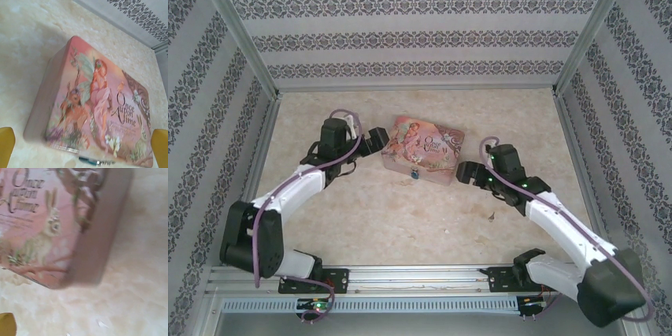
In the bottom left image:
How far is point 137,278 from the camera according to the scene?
0.207m

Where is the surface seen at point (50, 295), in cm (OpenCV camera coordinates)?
(-5.0, 6.6, 26.5)

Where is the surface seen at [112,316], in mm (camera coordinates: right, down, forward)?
(36, 81, 213)

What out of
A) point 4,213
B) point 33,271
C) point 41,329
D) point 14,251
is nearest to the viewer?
point 33,271

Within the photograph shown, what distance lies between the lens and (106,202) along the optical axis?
0.183 metres

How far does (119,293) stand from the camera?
0.214 meters

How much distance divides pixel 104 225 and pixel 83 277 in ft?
0.203

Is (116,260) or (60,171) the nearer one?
(60,171)

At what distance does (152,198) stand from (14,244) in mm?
176

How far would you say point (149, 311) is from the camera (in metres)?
0.193

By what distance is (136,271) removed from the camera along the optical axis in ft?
0.686

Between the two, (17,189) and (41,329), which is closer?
(17,189)

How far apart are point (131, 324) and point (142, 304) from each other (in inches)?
1.07

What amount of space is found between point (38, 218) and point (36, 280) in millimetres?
66

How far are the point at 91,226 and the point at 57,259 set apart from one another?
4.6cm

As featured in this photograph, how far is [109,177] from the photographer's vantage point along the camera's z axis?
0.175m

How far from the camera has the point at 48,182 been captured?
190 millimetres

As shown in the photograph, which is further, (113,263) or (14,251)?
(113,263)

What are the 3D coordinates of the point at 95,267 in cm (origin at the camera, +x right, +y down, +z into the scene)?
(1.3, 1.8, 20.4)

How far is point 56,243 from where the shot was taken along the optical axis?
168 millimetres

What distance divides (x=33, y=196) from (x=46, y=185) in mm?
19

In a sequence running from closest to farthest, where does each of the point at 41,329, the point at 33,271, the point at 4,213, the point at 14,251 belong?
the point at 33,271 → the point at 14,251 → the point at 4,213 → the point at 41,329

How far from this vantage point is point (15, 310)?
0.294 metres
